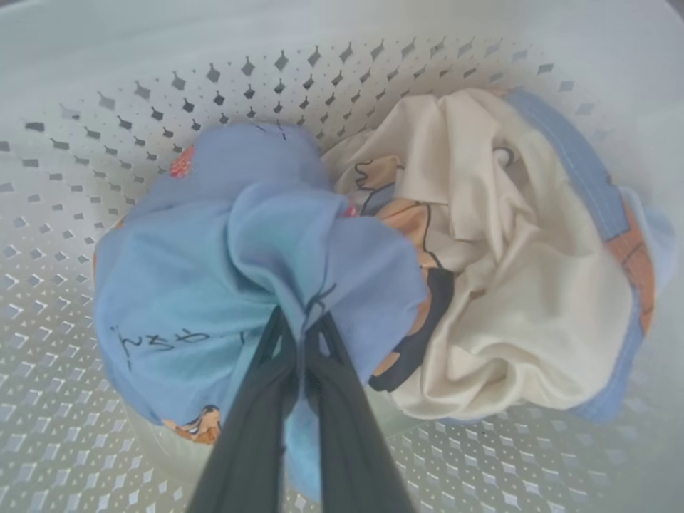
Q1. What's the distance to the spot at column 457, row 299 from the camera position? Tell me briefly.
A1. From the lens, the spot at column 457, row 299 is about 14.2 centimetres away.

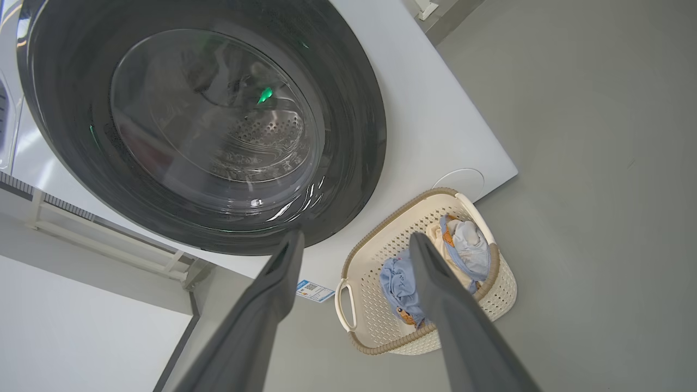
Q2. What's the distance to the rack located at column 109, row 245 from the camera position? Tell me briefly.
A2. From the lens, the rack located at column 109, row 245 is about 157.8 centimetres away.

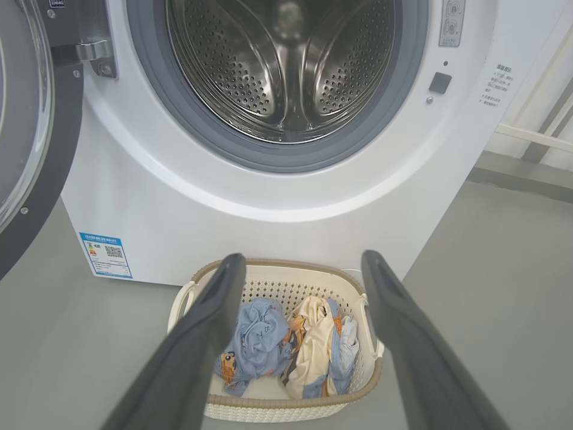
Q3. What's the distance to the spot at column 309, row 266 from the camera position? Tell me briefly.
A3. From the lens, the spot at column 309, row 266 is about 52.1 centimetres away.

